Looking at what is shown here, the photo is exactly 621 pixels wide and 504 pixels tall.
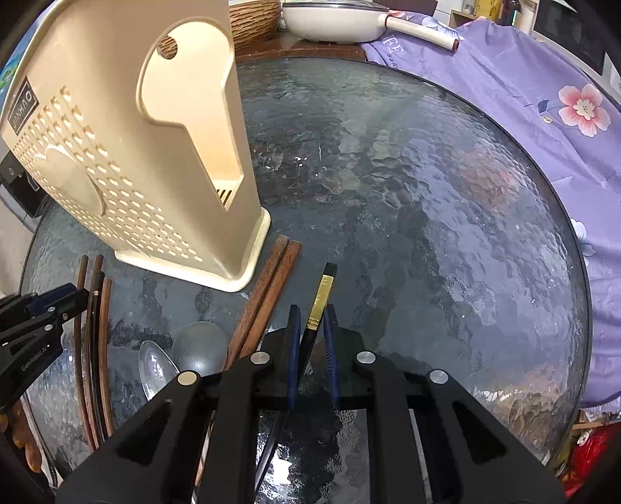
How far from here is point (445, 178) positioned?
0.611 ft

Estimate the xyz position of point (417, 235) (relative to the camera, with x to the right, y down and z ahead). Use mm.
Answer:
(76, -10, 157)

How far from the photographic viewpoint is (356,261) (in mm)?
149

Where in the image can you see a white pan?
(333, 23)

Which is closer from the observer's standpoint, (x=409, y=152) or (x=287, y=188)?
(x=287, y=188)

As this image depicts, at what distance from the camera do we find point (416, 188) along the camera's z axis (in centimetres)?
18.0

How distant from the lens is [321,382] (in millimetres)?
115

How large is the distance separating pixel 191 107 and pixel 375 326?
15.4 cm

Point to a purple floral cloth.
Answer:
[523, 97]

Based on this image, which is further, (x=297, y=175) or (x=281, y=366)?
(x=297, y=175)

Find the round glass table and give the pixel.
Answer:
(427, 213)

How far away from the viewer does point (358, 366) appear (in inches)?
2.83

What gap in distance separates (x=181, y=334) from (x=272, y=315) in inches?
2.42

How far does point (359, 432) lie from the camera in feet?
0.325

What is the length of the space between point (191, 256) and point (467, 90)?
587 millimetres

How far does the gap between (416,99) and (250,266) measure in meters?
0.326

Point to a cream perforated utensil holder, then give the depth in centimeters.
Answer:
(128, 154), 4.7 centimeters

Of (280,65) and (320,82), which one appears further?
(280,65)

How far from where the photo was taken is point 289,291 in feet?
0.462

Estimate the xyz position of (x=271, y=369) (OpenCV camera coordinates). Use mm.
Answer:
(-13, 40, 73)

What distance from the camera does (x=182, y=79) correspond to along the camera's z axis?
0.256 feet
